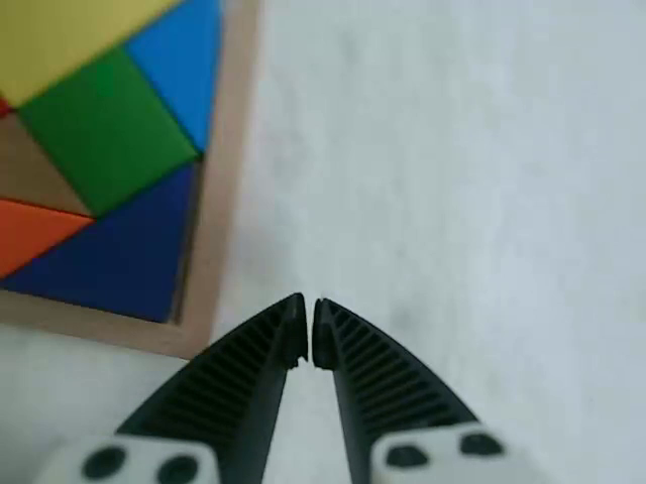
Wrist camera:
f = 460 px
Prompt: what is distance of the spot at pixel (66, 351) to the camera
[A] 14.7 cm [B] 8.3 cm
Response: A

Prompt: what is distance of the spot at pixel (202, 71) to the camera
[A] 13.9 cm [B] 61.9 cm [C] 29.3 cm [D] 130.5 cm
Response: A

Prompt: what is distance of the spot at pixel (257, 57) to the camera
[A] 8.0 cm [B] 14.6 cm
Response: B

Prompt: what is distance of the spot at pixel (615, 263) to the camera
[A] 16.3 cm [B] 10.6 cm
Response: A

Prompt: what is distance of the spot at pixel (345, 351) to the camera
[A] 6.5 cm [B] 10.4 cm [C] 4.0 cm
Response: B

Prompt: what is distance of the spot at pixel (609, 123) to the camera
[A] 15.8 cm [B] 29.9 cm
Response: A

